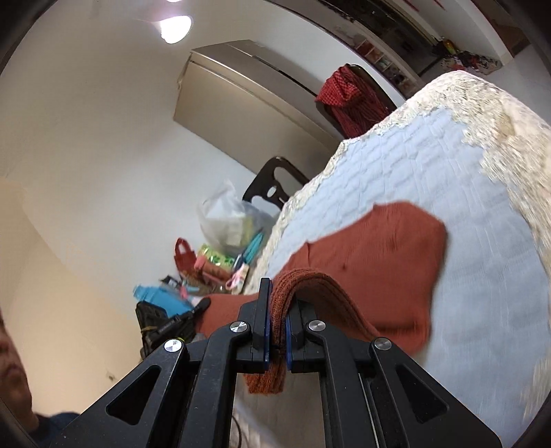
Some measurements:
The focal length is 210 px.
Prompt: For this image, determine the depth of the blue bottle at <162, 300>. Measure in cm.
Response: 73.5 centimeters

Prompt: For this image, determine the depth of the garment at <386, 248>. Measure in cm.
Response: 22.5 centimeters

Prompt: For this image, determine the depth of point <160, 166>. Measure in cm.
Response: 118.0 centimeters

